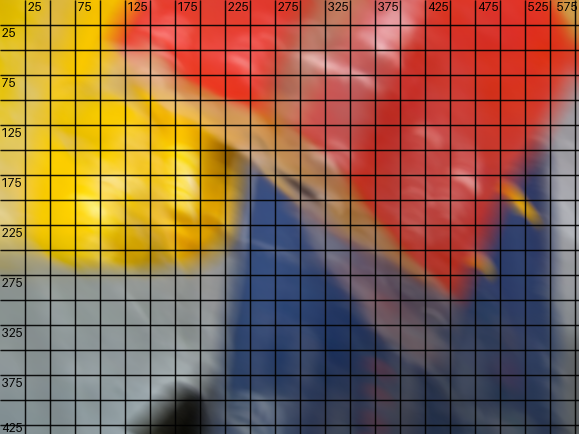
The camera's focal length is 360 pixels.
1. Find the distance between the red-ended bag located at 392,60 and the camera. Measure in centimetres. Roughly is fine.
5 cm
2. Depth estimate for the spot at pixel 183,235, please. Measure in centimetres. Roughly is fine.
9 cm
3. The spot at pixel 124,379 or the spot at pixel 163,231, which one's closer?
the spot at pixel 163,231
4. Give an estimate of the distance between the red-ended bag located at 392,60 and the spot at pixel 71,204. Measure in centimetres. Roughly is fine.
7 cm
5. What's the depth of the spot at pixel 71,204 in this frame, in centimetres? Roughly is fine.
8 cm
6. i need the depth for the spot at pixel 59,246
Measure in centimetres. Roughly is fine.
9 cm
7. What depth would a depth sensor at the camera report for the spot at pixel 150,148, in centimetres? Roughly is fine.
8 cm
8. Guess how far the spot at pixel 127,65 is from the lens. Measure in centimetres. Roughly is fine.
8 cm
